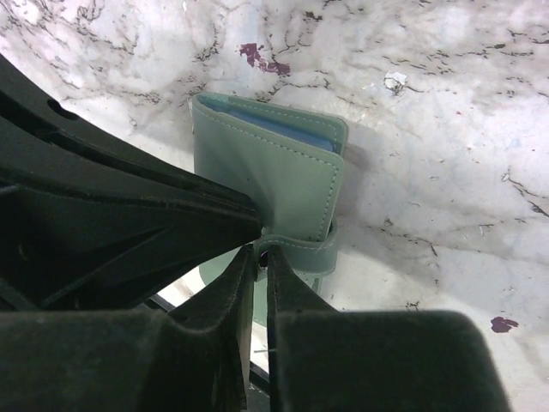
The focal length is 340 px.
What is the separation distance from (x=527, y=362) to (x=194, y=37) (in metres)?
0.201

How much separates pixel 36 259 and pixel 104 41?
5.53 inches

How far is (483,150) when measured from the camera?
11.2 centimetres

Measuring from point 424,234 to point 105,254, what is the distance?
0.392ft

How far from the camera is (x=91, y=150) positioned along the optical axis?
0.339 ft

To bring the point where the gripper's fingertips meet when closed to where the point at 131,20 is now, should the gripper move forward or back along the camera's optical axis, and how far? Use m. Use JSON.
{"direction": "forward", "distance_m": 0.019}

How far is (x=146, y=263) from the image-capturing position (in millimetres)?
123

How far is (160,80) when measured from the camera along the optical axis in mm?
176

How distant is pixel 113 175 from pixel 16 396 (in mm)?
82

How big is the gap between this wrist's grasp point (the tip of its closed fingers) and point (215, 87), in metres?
0.081

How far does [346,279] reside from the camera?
0.168m

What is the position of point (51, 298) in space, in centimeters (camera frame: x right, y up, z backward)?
(-7.0, -2.8, -10.3)

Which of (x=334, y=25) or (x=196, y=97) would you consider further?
(x=196, y=97)

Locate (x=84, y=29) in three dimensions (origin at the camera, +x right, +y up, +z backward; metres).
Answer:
(-0.110, 0.102, -0.190)

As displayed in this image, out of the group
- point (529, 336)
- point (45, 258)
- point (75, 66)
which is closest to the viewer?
point (45, 258)

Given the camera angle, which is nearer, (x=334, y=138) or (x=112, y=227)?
(x=112, y=227)

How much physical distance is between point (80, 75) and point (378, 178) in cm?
19.5

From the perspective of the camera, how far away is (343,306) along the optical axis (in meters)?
0.177

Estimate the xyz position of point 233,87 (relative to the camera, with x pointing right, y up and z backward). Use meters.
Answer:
(-0.020, 0.056, -0.154)

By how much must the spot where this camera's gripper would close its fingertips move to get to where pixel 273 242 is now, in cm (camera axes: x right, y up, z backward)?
(0.4, 0.5, 0.5)

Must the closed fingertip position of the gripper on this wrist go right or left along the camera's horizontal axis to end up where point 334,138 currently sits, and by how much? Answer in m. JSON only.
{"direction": "right", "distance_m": 0.029}

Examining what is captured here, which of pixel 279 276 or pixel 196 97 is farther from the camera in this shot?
pixel 196 97

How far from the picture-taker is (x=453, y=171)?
0.120 metres

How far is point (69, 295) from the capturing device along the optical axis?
0.110 metres

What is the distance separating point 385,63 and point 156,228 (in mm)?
98

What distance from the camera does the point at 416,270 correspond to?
0.145 m

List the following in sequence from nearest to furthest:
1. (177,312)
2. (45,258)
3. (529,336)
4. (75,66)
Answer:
(177,312)
(45,258)
(529,336)
(75,66)
